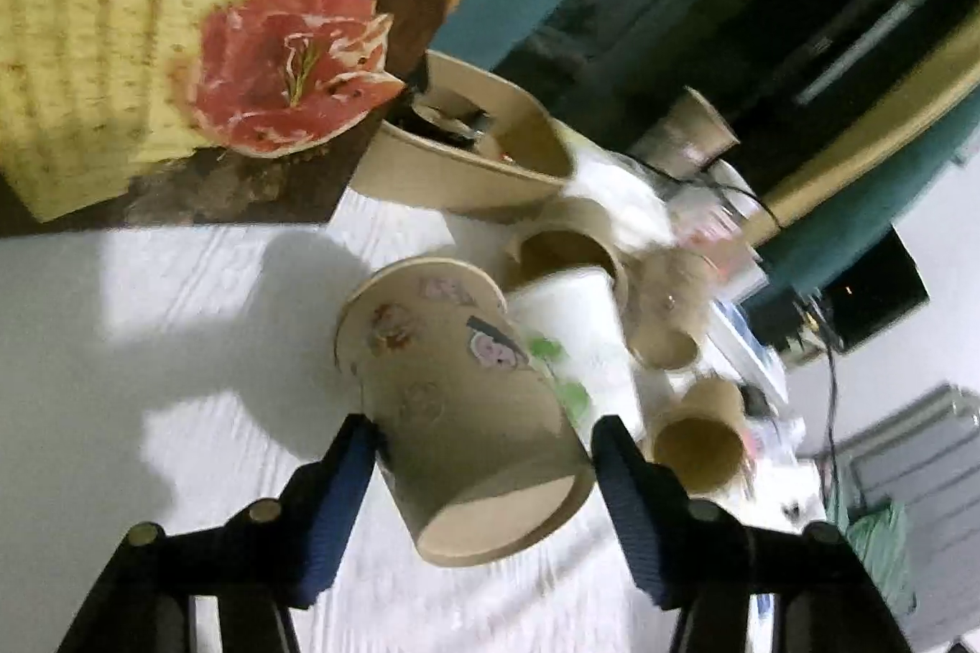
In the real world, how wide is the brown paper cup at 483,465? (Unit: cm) The brown paper cup at 483,465: about 4.3 cm.
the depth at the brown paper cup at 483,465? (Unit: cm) Maybe 9.4 cm.
